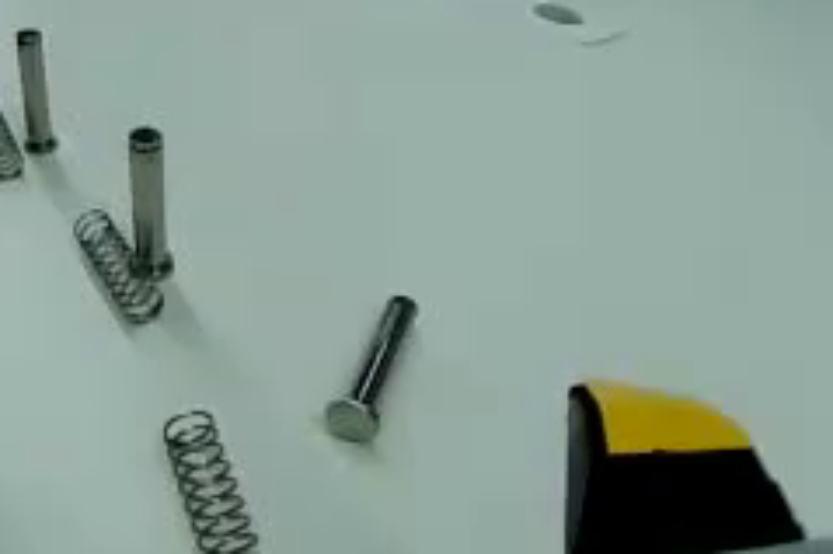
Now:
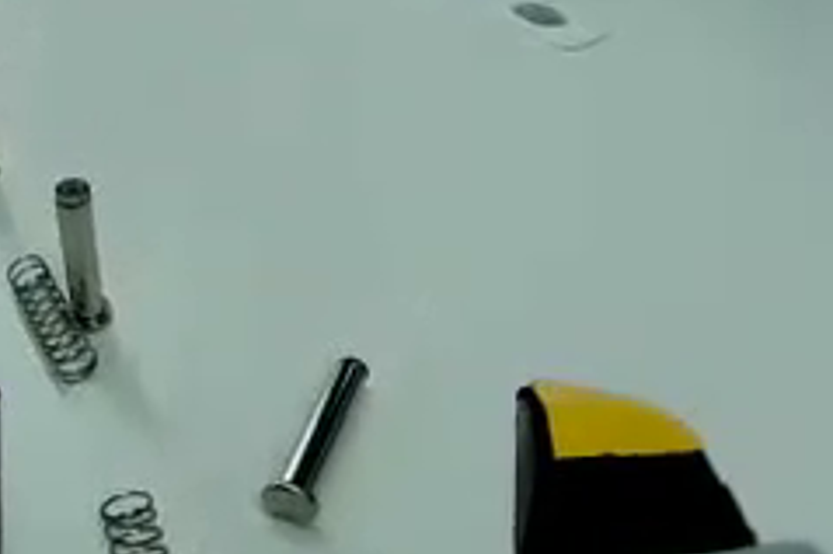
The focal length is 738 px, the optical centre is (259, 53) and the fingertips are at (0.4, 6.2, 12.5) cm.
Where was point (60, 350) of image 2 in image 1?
[127, 295]
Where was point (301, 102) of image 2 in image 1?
[338, 88]
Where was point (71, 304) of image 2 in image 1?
[136, 254]
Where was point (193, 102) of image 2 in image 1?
[236, 87]
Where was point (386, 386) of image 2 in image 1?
[428, 333]
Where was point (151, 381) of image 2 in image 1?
[211, 323]
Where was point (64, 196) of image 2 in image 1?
[138, 142]
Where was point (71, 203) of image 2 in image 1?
[144, 149]
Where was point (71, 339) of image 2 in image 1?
[137, 286]
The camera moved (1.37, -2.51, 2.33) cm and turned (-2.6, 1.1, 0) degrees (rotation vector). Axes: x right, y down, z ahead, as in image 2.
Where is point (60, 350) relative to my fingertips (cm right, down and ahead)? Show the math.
Same point in image 1: (127, 295)
Lens distortion: too large to triangulate
Depth: about 22.0 cm
Right of the camera: about -6.5 cm
Down from the camera: about 9.7 cm
Offset = (right, down, depth) - fingertips = (-6.5, 9.7, 22.0) - (0.4, 6.2, 12.5) = (-6.9, 3.5, 9.5) cm
Between the fingers? no
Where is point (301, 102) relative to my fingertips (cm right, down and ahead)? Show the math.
Same point in image 1: (338, 88)
Lens distortion: small
Without the rotation = (338, 88) rotated by (2.6, -1.1, 0) degrees = (324, 54)
Parallax in y = 54 - 102 = -48 px
Pixels from centre = 54 - 53 = 1 px
Depth = (focal length * move down - pixels from centre * move ahead) / parallax = (738 * (-2.51) - 1 * 2.33) / (-48) = (-1852.38 - 2.33) / (-48) = -1854.71 / (-48) = 38.6 cm
Right of the camera = (x - centre x) * depth / focal length = (301 - 259) * 38.6 / 738 = 2.2 cm
Down from the camera = (y - centre y) * depth / focal length = (102 - 53) * 38.6 / 738 = 2.6 cm
Offset = (right, down, depth) - fingertips = (2.2, 2.6, 38.6) - (0.4, 6.2, 12.5) = (1.8, -3.6, 26.1) cm
Between the fingers? no
